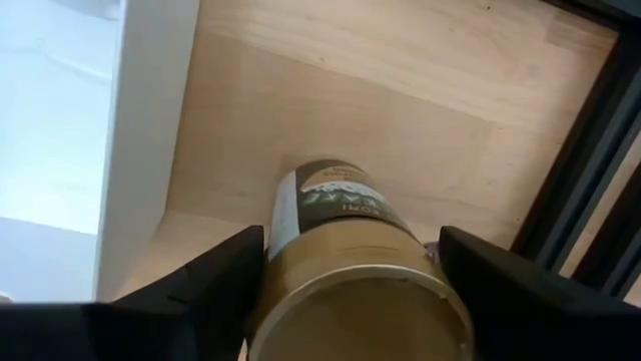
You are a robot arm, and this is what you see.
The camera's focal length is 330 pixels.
### Depth of the spot at column 278, row 277 from the viewer (cm)?
The spot at column 278, row 277 has a depth from the camera of 7.8 centimetres.

### I want the depth gap: how far behind the tan-topped jar at column 350, row 262 is the spot at column 220, row 95 (cm)?
The distance from the camera to the spot at column 220, row 95 exceeds that to the tan-topped jar at column 350, row 262 by 9.1 centimetres.

### Between the tan-topped jar at column 350, row 262 and the spot at column 504, row 14, how far is it (cm)?
distance from the spot at column 504, row 14 to the tan-topped jar at column 350, row 262 is roughly 16.2 centimetres

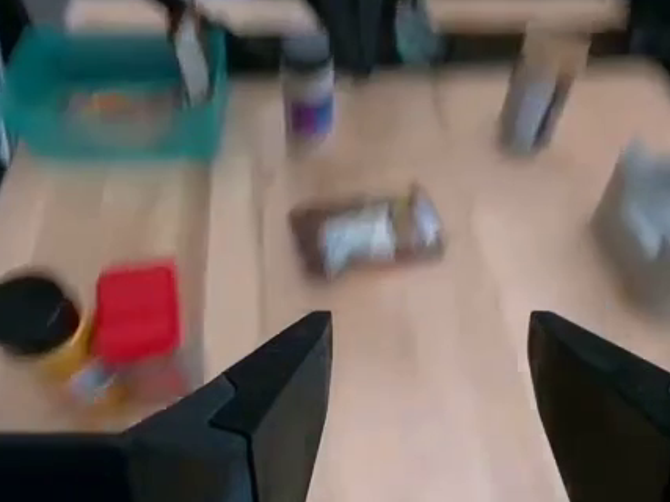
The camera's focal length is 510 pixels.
### Depth of the packet at column 366, row 232 from the viewer (cm)?
The packet at column 366, row 232 has a depth from the camera of 42.8 centimetres.

### Between the packet at column 366, row 232 and the spot at column 604, row 269, how far is it (cm)?
distance from the spot at column 604, row 269 to the packet at column 366, row 232 is roughly 21.0 centimetres

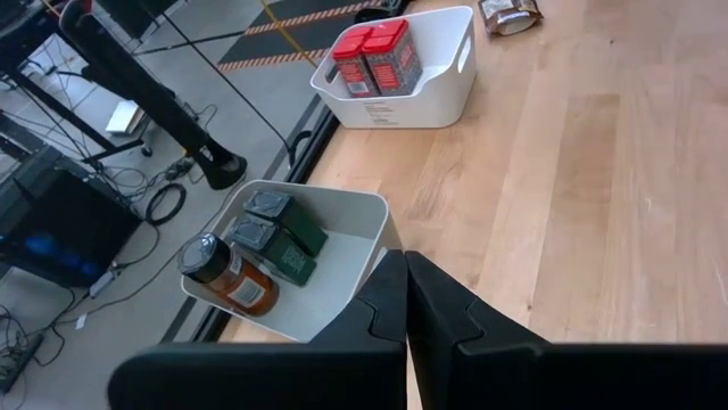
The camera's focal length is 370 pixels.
### Depth of the orange-labelled jar at column 232, row 279 from the viewer (cm)?
The orange-labelled jar at column 232, row 279 has a depth from the camera of 34.6 centimetres.

### Between the orange-labelled jar at column 232, row 279 and the spot at column 404, row 297, how far is it (cm)?
distance from the spot at column 404, row 297 to the orange-labelled jar at column 232, row 279 is roughly 30.7 centimetres

